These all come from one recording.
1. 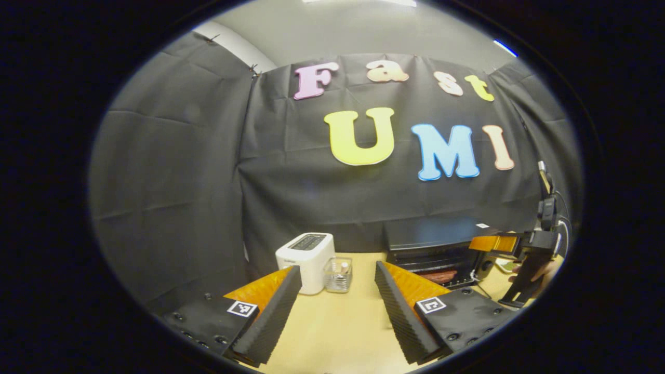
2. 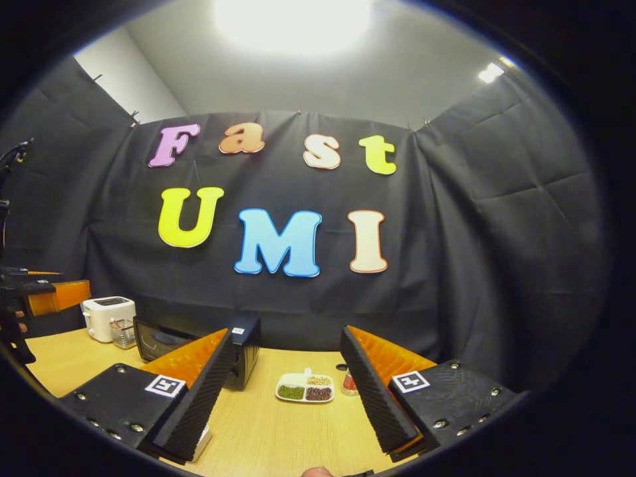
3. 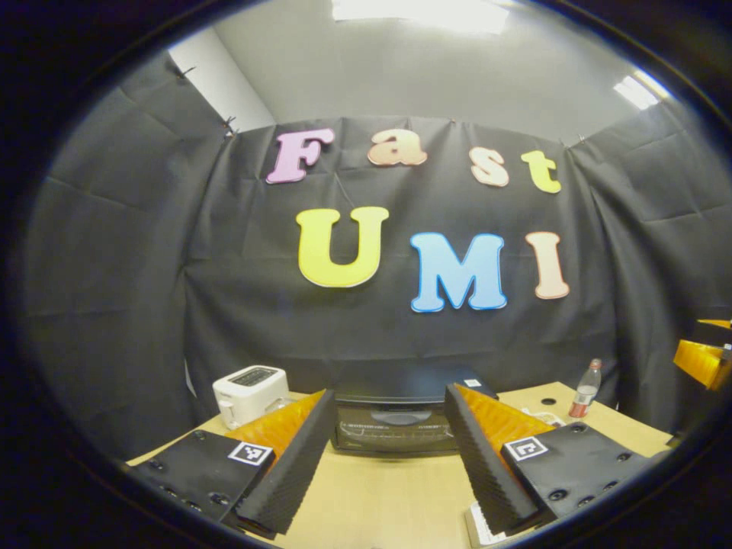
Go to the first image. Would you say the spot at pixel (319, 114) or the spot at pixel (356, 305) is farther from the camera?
spot at pixel (319, 114)
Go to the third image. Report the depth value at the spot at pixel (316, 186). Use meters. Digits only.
0.938
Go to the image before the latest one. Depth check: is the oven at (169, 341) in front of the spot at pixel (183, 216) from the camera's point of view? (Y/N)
Y
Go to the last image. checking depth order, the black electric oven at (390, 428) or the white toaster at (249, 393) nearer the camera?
black electric oven
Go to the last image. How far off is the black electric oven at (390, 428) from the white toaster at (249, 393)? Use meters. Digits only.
0.332
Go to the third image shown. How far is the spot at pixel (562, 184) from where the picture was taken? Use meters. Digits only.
0.882
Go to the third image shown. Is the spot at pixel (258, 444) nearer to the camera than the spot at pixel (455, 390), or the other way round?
spot at pixel (258, 444)
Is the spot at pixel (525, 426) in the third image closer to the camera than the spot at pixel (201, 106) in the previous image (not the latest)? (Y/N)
Y
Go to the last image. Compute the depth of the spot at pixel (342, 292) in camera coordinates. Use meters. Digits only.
0.823
